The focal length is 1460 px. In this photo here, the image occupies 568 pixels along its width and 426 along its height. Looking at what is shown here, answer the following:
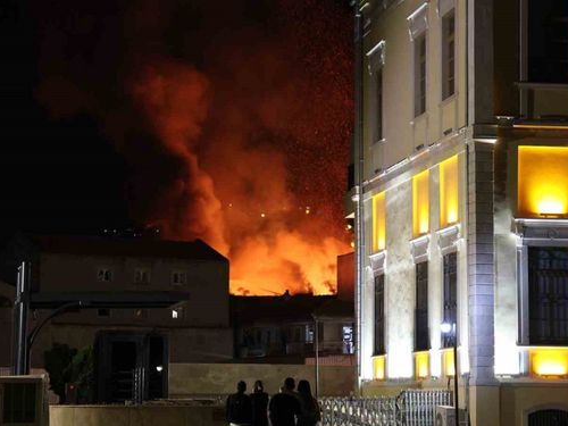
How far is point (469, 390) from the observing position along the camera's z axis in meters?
32.1

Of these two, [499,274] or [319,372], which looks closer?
[499,274]

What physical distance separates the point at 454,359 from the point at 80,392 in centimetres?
3658

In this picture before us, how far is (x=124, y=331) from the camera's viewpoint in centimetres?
4151

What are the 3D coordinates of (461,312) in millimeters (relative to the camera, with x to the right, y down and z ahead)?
(4015, 2258, 32866)

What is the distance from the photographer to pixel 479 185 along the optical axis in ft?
107

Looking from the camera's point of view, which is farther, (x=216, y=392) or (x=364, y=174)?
(x=216, y=392)

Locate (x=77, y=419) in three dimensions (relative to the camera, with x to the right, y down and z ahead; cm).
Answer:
(-494, 496, 3492)

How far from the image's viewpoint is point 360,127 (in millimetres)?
43057

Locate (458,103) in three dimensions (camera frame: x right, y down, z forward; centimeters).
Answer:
(404, -253, 3371)

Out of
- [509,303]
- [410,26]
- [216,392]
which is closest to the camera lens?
[509,303]

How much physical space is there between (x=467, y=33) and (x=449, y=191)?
387 centimetres

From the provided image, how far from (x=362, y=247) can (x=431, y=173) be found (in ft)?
22.5

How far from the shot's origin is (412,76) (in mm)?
37836

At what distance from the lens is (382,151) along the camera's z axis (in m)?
40.8

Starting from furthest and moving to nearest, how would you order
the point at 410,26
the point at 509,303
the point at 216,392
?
the point at 216,392
the point at 410,26
the point at 509,303

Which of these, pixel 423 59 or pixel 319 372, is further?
pixel 319 372

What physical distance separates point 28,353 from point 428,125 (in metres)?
12.4

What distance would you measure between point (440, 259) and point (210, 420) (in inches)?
264

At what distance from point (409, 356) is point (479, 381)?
19.3 ft

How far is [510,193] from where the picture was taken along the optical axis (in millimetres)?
32707

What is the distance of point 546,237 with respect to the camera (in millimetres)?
32767

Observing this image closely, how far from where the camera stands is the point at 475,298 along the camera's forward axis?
3227 centimetres
